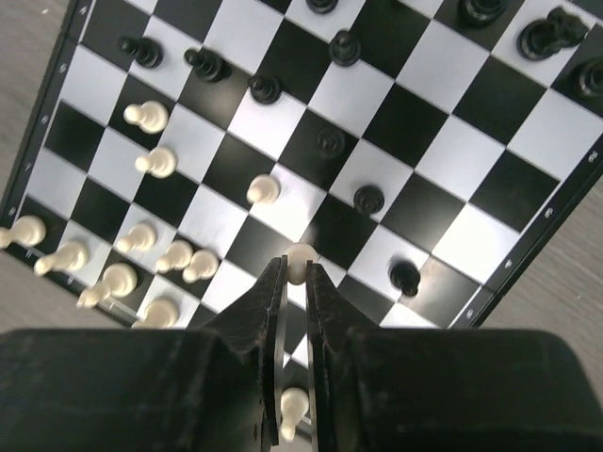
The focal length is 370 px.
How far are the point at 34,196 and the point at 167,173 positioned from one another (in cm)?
9.2

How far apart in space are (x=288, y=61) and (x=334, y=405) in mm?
167

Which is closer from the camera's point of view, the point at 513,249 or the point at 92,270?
the point at 513,249

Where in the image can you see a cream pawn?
(300, 254)

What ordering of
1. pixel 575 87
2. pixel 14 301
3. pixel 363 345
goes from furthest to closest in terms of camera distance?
1. pixel 14 301
2. pixel 575 87
3. pixel 363 345

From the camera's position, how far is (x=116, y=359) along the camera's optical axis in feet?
0.105

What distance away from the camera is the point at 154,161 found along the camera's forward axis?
0.622 feet

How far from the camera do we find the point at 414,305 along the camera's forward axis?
0.199m

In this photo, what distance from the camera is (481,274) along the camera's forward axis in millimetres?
191

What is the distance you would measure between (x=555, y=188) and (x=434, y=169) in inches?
2.29

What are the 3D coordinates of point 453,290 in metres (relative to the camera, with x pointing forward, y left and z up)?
(0.195, -0.080, -0.034)

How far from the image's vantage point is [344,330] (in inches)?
3.10

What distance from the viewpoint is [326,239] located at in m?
0.199

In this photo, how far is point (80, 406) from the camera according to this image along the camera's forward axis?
1.17 inches

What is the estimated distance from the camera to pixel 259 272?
208 mm

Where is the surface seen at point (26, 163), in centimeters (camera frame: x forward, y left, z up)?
(21.8, 16.5, 3.7)

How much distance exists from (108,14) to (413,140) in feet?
0.562

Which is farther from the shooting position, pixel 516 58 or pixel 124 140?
pixel 124 140
